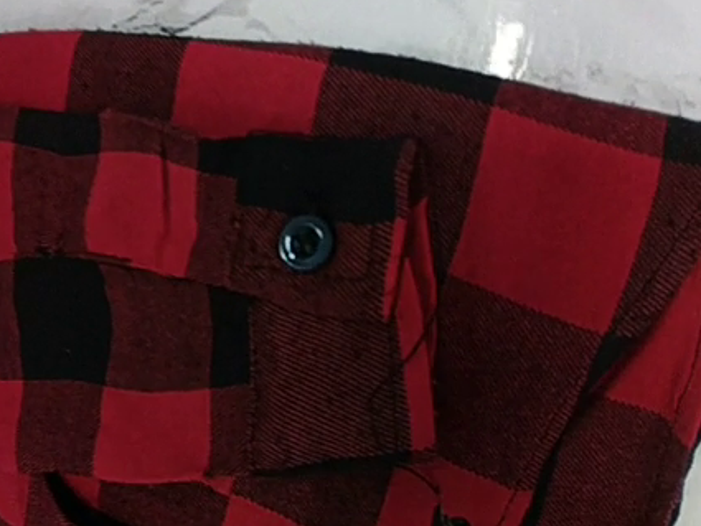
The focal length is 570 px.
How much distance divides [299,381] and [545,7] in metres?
0.105

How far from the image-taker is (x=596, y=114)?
111 mm

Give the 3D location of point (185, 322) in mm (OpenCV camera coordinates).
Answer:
(-42, 15, 139)

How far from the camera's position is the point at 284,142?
0.122m

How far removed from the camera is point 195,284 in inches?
5.41

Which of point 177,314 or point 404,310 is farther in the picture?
point 177,314

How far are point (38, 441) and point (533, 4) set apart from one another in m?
0.184

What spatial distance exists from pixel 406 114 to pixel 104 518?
5.64 inches

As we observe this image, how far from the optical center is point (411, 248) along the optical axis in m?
0.120

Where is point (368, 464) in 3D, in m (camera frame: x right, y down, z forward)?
(0.004, 0.044, 0.121)

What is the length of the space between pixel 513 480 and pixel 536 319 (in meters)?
0.036

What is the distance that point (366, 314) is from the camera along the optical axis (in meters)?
0.113

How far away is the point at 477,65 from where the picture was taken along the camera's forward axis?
12.8 centimetres

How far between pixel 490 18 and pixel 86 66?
111mm

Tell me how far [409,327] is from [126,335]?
79mm

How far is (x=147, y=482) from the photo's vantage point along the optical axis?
0.136m

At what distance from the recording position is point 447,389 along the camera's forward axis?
4.87 inches

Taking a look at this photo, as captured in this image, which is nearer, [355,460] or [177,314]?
[355,460]

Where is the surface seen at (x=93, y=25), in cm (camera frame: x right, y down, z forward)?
(-7.9, -7.4, 15.4)

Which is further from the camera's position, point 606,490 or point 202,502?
point 202,502

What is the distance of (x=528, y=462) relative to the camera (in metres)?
0.116
